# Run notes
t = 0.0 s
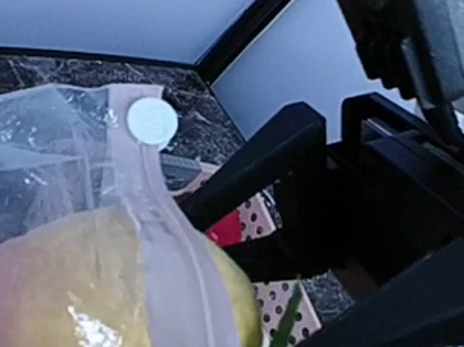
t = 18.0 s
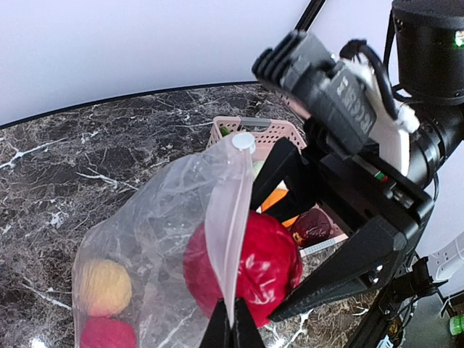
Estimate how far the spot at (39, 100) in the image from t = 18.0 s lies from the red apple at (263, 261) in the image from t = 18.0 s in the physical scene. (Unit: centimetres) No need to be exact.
55
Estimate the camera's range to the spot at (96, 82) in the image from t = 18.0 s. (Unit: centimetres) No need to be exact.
49
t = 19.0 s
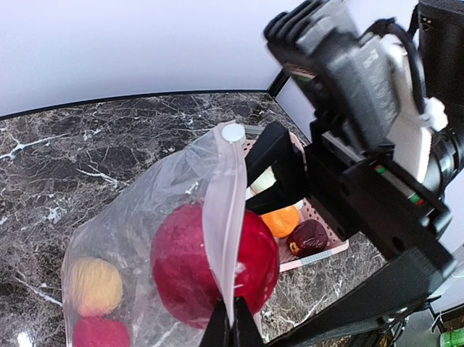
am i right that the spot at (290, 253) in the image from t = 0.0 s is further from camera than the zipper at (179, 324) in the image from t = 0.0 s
yes
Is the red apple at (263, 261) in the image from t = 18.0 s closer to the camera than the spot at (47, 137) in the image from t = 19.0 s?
yes
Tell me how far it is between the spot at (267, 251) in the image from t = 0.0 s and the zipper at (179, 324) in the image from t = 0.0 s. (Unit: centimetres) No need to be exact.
9
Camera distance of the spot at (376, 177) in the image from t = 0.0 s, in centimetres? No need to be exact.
15
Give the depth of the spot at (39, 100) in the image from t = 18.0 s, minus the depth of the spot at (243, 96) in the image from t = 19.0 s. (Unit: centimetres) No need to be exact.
-33
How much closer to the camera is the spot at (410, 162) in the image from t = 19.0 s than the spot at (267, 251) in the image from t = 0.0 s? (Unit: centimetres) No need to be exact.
10
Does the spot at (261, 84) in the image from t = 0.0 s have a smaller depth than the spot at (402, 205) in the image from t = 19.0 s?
no
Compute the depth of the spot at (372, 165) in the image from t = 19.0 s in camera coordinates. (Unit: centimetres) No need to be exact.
11
